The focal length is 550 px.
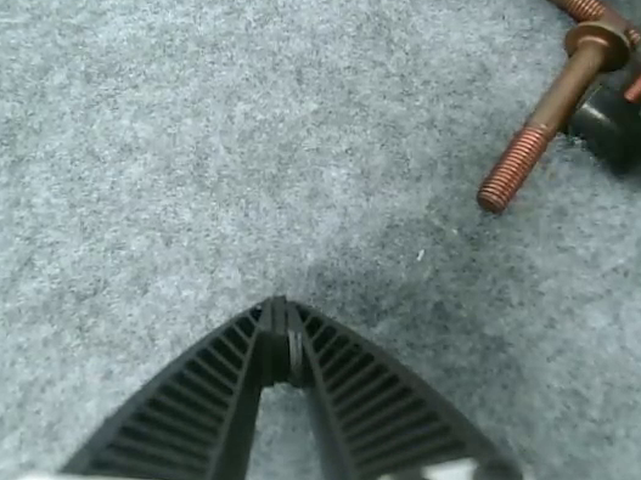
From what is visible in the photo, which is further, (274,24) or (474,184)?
(274,24)

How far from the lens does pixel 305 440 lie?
14.9cm

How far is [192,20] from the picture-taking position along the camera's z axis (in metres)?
0.197

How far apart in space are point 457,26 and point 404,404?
0.148 metres

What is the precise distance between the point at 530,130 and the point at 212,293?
0.109m

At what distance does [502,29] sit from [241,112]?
96mm

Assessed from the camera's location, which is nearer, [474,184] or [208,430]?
[208,430]

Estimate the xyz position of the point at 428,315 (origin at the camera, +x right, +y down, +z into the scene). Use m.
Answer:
(0.031, 0.022, 0.159)

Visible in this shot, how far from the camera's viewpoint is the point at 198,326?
0.161 meters

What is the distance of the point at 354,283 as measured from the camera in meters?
0.163

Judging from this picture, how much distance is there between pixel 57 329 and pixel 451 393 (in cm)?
11.4

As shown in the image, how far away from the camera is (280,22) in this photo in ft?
0.642

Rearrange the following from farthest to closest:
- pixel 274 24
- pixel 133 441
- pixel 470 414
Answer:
1. pixel 274 24
2. pixel 470 414
3. pixel 133 441

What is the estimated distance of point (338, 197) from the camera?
172mm

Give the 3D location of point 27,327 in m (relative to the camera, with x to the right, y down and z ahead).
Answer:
(-0.086, 0.026, 0.162)

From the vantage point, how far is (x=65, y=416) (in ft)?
0.503

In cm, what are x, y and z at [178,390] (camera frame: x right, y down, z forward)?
(-2.5, 2.6, 9.7)

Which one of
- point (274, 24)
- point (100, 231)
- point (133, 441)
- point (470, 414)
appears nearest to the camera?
point (133, 441)

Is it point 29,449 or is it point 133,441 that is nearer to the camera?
point 133,441

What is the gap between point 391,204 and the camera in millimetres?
171

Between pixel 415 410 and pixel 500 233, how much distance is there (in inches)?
3.55

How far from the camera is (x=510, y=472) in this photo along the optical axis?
76mm

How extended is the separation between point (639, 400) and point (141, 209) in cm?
15.3
